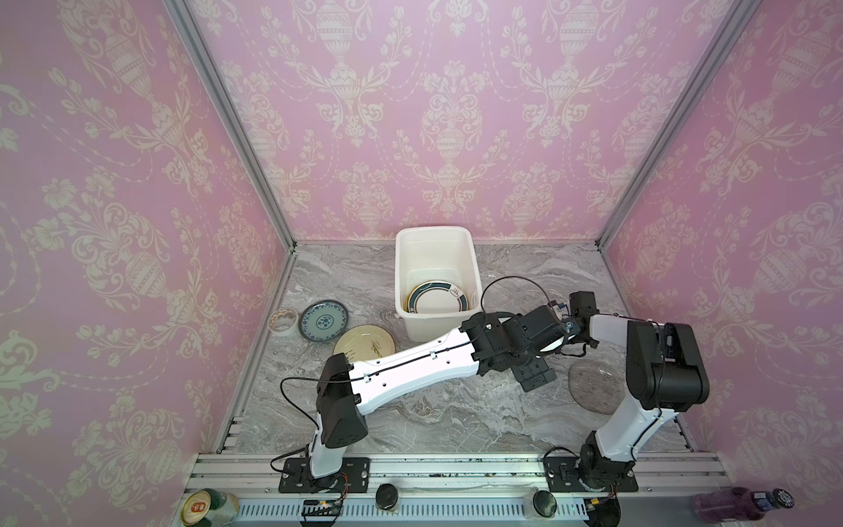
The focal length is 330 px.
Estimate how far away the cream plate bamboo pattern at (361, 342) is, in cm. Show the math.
Endpoints: (331, 350), (391, 335)
Real size: about 17.7 cm
Size in the image = sqrt((391 - 331)^2 + (350 - 335)^2) = 62 px
Distance from the camera = focal length * real size / size in the image = 330 * 17.7 / 62 = 94.2 cm
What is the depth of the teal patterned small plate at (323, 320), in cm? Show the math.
Endpoints: (298, 320), (348, 320)
Real size: about 15.5 cm
Size in the image = 348 - 298 = 50 px
Distance from the camera = focal length * real size / size in the image = 330 * 15.5 / 50 = 102.3 cm
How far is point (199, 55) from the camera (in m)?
0.764
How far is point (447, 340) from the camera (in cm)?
48.1
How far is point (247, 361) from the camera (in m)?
0.994
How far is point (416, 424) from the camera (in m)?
0.829
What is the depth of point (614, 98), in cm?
86.4
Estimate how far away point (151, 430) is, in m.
0.656
